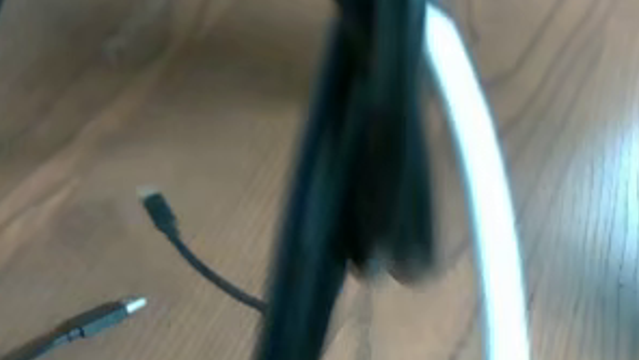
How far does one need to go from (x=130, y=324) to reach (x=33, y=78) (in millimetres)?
183

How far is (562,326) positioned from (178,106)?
0.919 feet

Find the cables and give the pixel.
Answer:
[381,126]

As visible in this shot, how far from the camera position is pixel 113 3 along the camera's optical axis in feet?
1.640

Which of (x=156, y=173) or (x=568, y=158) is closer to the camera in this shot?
(x=156, y=173)

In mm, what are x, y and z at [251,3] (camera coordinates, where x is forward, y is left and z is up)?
(541, 53, 133)

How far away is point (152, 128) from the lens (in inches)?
17.49

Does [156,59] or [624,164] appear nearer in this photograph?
[156,59]

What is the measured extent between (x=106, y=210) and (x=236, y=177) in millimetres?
84

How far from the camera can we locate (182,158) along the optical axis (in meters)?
0.437

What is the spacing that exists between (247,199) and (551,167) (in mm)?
231

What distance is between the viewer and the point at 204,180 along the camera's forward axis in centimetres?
43.2

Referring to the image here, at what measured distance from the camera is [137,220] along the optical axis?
401 millimetres

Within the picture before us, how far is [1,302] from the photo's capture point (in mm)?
348

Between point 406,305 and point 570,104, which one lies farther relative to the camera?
point 570,104

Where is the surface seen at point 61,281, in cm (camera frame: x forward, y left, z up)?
(36.5, 14.0, -5.5)

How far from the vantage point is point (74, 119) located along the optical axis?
0.430 metres

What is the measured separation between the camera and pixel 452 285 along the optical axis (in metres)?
0.439
